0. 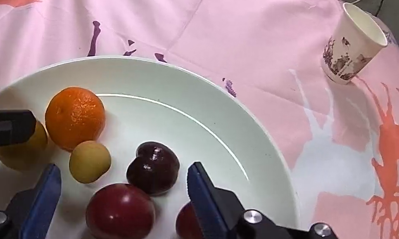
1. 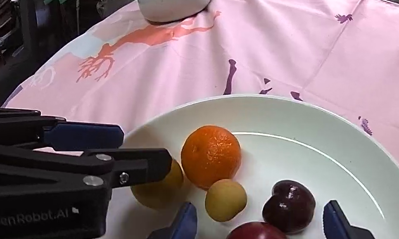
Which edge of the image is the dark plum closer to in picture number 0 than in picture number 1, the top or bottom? top
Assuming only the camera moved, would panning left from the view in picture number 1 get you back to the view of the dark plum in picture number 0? no
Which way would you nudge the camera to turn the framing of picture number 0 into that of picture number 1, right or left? left
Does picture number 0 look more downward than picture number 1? yes
